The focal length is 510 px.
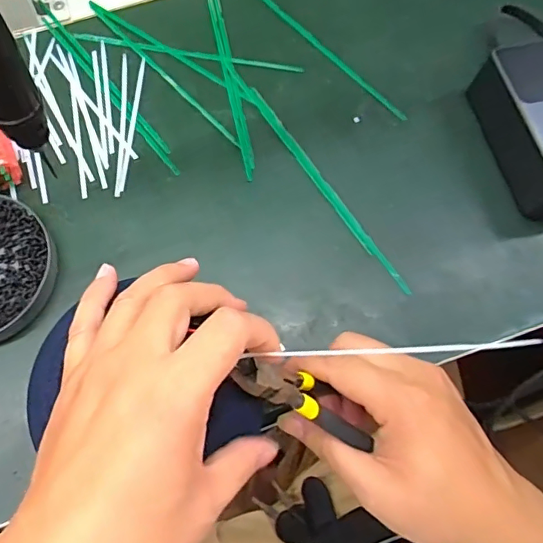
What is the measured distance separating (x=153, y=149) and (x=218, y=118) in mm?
61

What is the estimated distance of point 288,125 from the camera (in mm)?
429

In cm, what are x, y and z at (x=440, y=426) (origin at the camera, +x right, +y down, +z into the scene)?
(8.3, 7.7, 27.4)

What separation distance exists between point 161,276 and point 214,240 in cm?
12.7

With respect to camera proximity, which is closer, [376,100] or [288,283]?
[288,283]

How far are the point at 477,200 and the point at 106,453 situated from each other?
0.345m

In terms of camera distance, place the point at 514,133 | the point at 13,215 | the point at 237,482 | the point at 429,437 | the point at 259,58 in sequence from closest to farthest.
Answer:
1. the point at 237,482
2. the point at 429,437
3. the point at 13,215
4. the point at 514,133
5. the point at 259,58

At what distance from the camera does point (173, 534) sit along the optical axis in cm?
20.1

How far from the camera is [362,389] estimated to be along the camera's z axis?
28.5 centimetres

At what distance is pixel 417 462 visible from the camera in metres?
0.269

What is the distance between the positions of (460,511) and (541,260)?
0.712 feet

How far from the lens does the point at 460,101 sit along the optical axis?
0.447 meters

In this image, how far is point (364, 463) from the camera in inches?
11.32

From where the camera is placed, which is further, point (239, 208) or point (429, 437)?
point (239, 208)

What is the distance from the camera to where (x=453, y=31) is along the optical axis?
45.7 cm

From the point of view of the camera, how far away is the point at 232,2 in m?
0.469

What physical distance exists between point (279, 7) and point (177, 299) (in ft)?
1.146

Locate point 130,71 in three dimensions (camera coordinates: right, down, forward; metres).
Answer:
(-0.127, -0.179, 0.432)

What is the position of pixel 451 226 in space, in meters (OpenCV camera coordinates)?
(0.136, -0.036, 0.412)

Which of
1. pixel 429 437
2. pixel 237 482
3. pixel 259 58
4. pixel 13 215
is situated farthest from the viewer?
pixel 259 58

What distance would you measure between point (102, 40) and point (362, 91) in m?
0.240

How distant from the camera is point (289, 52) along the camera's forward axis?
0.453 meters

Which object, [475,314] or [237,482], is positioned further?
[475,314]
